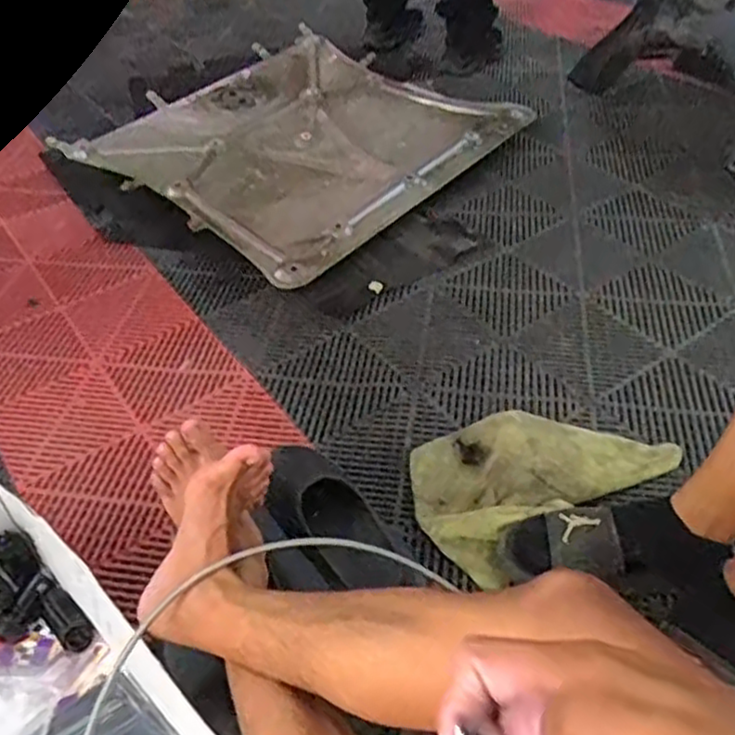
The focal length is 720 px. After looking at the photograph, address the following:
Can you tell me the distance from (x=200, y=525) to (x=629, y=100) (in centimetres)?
189.2

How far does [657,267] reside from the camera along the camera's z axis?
1.451 metres

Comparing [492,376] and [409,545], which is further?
[492,376]

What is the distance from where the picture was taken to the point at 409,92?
1.881 meters

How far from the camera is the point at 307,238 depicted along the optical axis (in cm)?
146.8

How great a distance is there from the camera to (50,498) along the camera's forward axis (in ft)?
3.423

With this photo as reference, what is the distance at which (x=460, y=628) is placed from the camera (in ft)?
1.830

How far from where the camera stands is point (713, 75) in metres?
1.724

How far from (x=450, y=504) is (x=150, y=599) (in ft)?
1.411

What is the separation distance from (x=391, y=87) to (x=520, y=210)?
0.562 meters

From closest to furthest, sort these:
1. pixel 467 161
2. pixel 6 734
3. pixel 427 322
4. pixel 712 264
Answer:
1. pixel 6 734
2. pixel 427 322
3. pixel 712 264
4. pixel 467 161

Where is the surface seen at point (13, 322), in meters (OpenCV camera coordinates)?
(-0.675, -0.086, 1.377)

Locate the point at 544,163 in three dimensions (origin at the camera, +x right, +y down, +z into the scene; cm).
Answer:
(40.8, -47.0, 166.5)

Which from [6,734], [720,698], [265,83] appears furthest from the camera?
[265,83]

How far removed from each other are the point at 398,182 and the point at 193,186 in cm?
46.5

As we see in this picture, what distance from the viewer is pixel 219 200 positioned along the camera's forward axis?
1598mm

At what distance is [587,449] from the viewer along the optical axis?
1059 millimetres

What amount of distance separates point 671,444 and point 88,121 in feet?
5.862

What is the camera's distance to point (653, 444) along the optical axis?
3.564ft

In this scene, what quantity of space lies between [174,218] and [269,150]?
334mm

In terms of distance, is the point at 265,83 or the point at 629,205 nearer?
the point at 629,205

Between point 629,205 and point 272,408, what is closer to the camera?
point 272,408

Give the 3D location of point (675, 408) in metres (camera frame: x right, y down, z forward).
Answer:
(0.489, 0.066, 1.146)
